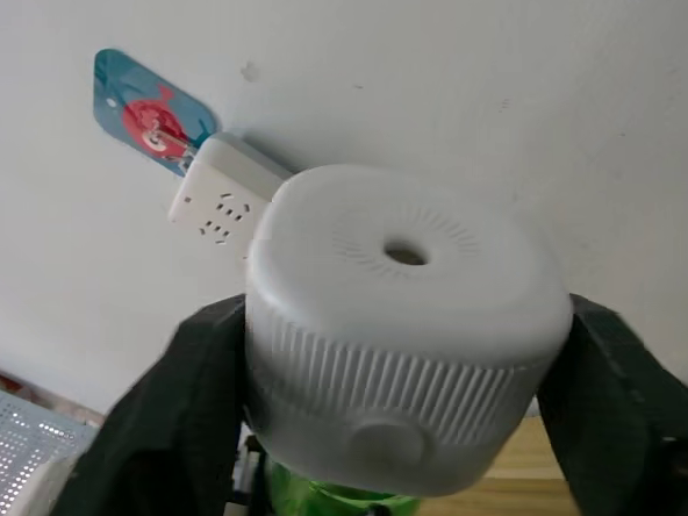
- Distance of pixel [400, 192] relative to the mosquito repellent heater at pixel [399, 339], in mm? Answer in JSON.
- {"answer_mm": 42}
- What is the distance between the camera and the mosquito repellent heater at pixel [399, 339], in mm? Answer in JSON.
- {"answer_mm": 68}
- What is the distance between the camera and pixel [291, 227], in mm? Answer in JSON.
- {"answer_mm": 82}
